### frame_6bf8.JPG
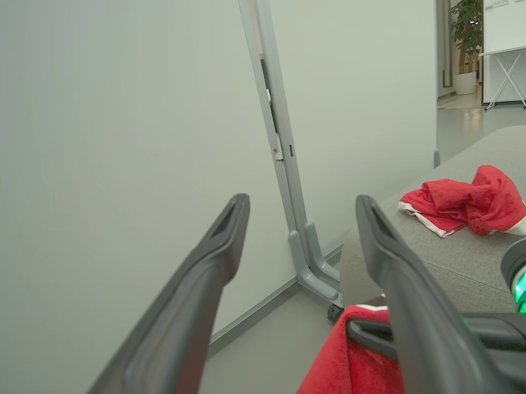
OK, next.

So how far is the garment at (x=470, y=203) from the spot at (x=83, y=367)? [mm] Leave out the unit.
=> 776
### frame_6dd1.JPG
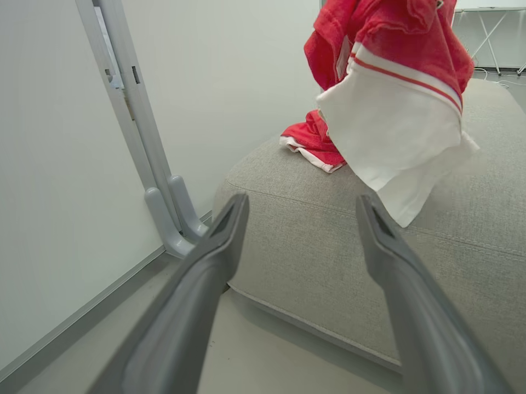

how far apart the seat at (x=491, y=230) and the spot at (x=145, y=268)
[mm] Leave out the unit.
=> 714
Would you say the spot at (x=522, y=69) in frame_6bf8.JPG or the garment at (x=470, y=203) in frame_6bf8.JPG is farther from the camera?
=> spot at (x=522, y=69) in frame_6bf8.JPG
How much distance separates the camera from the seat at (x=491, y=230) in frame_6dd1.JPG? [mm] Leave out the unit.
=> 258
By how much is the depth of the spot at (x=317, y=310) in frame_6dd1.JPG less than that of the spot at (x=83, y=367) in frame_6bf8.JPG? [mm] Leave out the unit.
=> 163
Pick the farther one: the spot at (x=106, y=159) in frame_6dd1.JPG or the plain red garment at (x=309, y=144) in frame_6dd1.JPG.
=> spot at (x=106, y=159) in frame_6dd1.JPG
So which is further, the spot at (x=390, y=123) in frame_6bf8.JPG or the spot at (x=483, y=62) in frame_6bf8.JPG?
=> spot at (x=483, y=62) in frame_6bf8.JPG
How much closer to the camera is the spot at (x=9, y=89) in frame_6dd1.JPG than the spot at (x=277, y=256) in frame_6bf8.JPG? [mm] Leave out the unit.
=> 388
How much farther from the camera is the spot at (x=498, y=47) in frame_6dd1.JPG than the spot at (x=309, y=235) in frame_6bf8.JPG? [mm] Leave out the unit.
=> 1304
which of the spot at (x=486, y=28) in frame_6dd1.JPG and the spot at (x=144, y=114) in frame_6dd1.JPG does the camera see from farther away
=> spot at (x=486, y=28) in frame_6dd1.JPG
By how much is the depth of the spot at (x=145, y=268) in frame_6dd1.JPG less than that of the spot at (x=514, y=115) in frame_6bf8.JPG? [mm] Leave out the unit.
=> 1674
